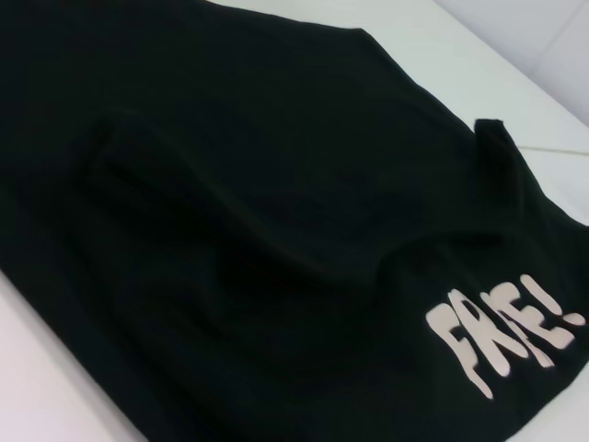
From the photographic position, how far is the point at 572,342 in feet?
1.166

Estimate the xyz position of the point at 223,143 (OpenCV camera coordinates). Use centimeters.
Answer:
(-4.1, -5.1, 35.5)

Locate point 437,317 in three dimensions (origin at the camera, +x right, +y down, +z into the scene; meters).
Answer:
(0.082, 0.052, 0.311)

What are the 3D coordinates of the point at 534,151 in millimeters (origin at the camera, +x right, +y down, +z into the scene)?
(277, -82, 638)

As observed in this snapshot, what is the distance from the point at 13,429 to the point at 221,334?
8.4cm

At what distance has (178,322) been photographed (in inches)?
9.04

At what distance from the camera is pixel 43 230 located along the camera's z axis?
239mm

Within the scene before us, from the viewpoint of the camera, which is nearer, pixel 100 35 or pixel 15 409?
pixel 15 409

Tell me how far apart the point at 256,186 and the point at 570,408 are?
21.4 cm

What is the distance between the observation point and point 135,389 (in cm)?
20.4

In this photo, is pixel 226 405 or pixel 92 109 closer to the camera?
pixel 226 405

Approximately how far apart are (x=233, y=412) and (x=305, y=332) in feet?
0.200

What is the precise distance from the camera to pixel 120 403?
19.8 cm

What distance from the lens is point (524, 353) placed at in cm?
32.5

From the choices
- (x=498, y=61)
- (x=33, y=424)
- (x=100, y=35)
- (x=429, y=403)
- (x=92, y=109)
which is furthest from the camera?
(x=498, y=61)

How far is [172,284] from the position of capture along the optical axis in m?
0.241

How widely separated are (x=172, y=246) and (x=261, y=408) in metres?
0.088

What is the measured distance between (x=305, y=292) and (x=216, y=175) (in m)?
0.092

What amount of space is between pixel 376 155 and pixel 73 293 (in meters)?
0.276

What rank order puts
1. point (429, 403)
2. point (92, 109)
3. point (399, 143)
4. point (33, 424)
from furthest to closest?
point (399, 143) > point (92, 109) > point (429, 403) > point (33, 424)

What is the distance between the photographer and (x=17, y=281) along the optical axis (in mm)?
216

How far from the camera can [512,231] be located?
1.397 ft

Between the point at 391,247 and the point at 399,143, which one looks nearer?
the point at 391,247
